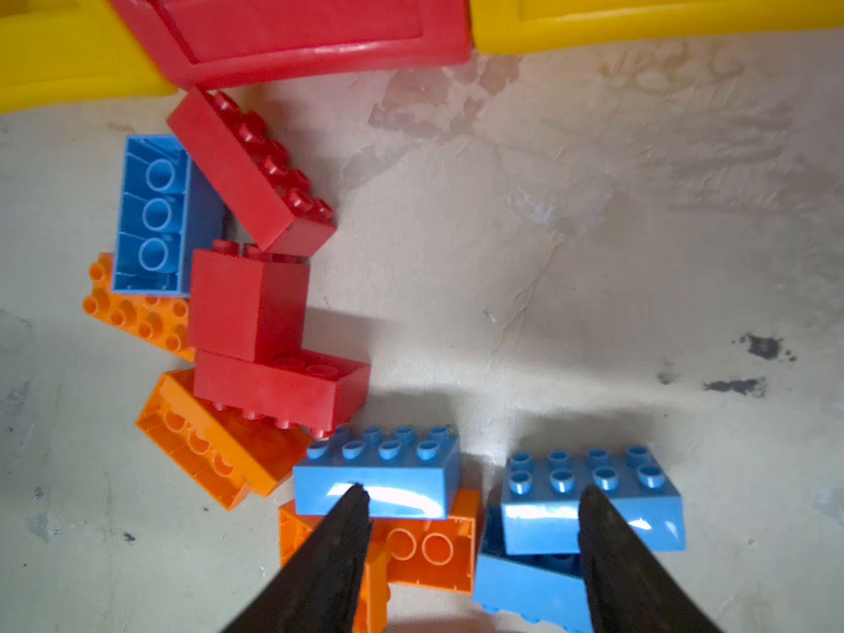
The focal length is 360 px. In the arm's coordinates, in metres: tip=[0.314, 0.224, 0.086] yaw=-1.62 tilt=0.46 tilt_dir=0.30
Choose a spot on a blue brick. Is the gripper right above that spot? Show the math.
Blue brick: pixel (407, 469)
Where the gripper would land: (495, 424)
Error right in the picture ≈ -0.032 m
Error up in the picture ≈ -0.008 m
Picture right, in the arm's axes = (cos(yaw), sin(yaw)) = (cos(-1.62), sin(-1.62)) = (-0.049, -0.999)
Picture up, in the arm's axes = (-sin(yaw), cos(yaw)) = (0.999, -0.049)
Move = error right × picture right + error up × picture up = -0.032 × (-0.049, -0.999) + (-0.008) × (0.999, -0.049) = (-0.006, 0.032) m
Target = tip + move = (0.314, 0.224) + (-0.006, 0.032) = (0.308, 0.256) m
Distance to move = √((-0.006)² + 0.032²) = 0.033 m
Lined up (within 0.02 m)? 0.033 ≥ 0.02, so no
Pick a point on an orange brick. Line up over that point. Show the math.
Orange brick: pixel (150, 317)
Where the gripper would land: (495, 424)
Error right in the picture ≈ -0.170 m
Error up in the picture ≈ 0.046 m
Picture right, in the arm's axes = (cos(yaw), sin(yaw)) = (cos(-1.62), sin(-1.62)) = (-0.049, -0.999)
Picture up, in the arm's axes = (-sin(yaw), cos(yaw)) = (0.999, -0.049)
Move = error right × picture right + error up × picture up = -0.170 × (-0.049, -0.999) + 0.046 × (0.999, -0.049) = (0.054, 0.168) m
Target = tip + move = (0.314, 0.224) + (0.054, 0.168) = (0.368, 0.392) m
Distance to move = √(0.054² + 0.168²) = 0.176 m
Already lined up (within 0.02 m)? 0.176 ≥ 0.02, so no
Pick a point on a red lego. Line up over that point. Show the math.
Red lego: pixel (242, 161)
Where the gripper would land: (495, 424)
Error right in the picture ≈ -0.097 m
Error up in the picture ≈ 0.105 m
Picture right, in the arm's axes = (cos(yaw), sin(yaw)) = (cos(-1.62), sin(-1.62)) = (-0.049, -0.999)
Picture up, in the arm's axes = (-sin(yaw), cos(yaw)) = (0.999, -0.049)
Move = error right × picture right + error up × picture up = -0.097 × (-0.049, -0.999) + 0.105 × (0.999, -0.049) = (0.110, 0.092) m
Target = tip + move = (0.314, 0.224) + (0.110, 0.092) = (0.424, 0.316) m
Distance to move = √(0.110² + 0.092²) = 0.143 m
Already lined up (within 0.02 m)? 0.143 ≥ 0.02, so no
